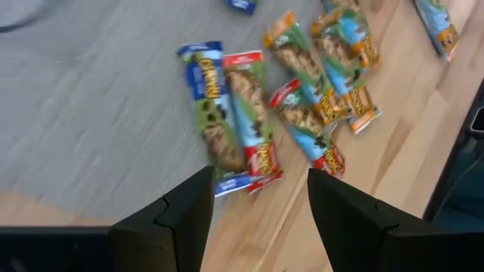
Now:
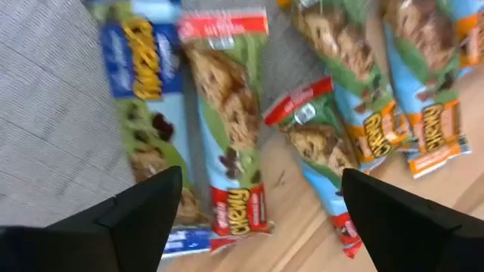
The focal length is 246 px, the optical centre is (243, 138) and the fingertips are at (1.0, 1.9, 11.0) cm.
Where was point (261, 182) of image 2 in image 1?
[273, 140]
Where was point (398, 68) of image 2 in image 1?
[330, 71]
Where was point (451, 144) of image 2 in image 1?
[369, 111]
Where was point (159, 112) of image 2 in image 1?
[219, 103]
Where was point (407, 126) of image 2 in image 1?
[343, 102]
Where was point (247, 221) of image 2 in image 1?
[270, 164]
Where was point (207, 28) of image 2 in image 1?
[237, 59]
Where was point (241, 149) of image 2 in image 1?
[262, 120]
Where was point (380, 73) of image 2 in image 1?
[322, 74]
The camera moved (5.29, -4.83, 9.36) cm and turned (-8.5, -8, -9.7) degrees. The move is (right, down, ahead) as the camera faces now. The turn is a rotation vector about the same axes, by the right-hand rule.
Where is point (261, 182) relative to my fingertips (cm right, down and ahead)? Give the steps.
Match in image 1: (273, 140)
Lens distortion: small
With the camera's turn undone = (273, 140) rotated by (8.5, 8, 9.7) degrees = (311, 111)
Disparity in y = 111 - 182 = -71 px
Pixels from centre = 111 - 138 = -27 px
Depth = (focal length * move down - pixels from centre * move ahead) / disparity = (246 * (-4.83) - (-27) * 9.36) / (-71) = (-1188.18 - (-252.72)) / (-71) = -935.46 / (-71) = 13.2 cm
Right of the camera = (x - centre x) * depth / focal length = (261 - 243) * 13.2 / 246 = 1.0 cm
Down from the camera = (y - centre y) * depth / focal length = (182 - 138) * 13.2 / 246 = 2.4 cm
From the fingertips = (right, down, depth) - fingertips = (1.0, 2.4, 13.2) - (1.0, 1.9, 11.0) = (0.0, 0.5, 2.2) cm
Between the fingers? no
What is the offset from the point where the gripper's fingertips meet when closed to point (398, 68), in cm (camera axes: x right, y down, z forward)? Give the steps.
Match in image 1: (330, 71)
Lens distortion: small
With the camera's turn undone = (330, 71) rotated by (8.5, 8, 9.7) degrees = (392, 45)
Disparity in y = 45 - 68 = -23 px
Pixels from centre = 45 - 138 = -93 px
Depth = (focal length * move down - pixels from centre * move ahead) / disparity = (246 * (-4.83) - (-93) * 9.36) / (-23) = (-1188.18 - (-870.48)) / (-23) = -317.7 / (-23) = 13.8 cm
Right of the camera = (x - centre x) * depth / focal length = (398 - 243) * 13.8 / 246 = 8.7 cm
Down from the camera = (y - centre y) * depth / focal length = (68 - 138) * 13.8 / 246 = -3.9 cm
From the fingertips = (right, down, depth) - fingertips = (8.7, -3.9, 13.8) - (1.0, 1.9, 11.0) = (7.7, -5.8, 2.8) cm
Between the fingers? no
